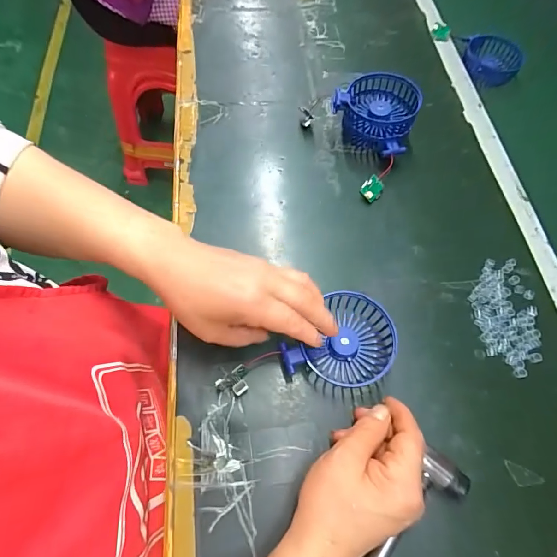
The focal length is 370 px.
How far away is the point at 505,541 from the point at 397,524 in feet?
0.420

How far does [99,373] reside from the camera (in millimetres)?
263

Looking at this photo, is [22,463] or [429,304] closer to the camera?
[22,463]

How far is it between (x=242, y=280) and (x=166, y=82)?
886mm

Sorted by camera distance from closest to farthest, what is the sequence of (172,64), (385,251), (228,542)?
(228,542)
(385,251)
(172,64)

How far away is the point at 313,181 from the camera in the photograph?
452 mm

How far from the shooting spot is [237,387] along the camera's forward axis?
1.100 feet

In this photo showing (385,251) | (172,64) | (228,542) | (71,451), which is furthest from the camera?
(172,64)

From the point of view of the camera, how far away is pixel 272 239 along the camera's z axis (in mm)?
419

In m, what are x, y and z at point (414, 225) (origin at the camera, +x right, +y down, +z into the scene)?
(0.159, -0.062, 0.428)

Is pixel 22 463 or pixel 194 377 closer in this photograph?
pixel 22 463

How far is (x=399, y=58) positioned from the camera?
0.613 m

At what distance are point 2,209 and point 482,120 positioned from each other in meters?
0.564

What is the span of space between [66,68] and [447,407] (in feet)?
5.588

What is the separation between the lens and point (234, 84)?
0.526 metres

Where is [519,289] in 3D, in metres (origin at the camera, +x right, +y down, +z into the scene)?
(0.254, 0.012, 0.387)

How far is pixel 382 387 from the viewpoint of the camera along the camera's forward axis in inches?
13.66

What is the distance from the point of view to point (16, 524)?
0.180 metres

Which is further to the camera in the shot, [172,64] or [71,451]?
[172,64]

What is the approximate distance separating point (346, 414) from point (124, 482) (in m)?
0.190

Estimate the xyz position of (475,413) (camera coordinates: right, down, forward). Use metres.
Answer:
(0.181, 0.124, 0.337)

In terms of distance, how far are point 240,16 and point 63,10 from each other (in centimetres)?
156.7

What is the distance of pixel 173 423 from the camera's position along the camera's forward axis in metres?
0.329
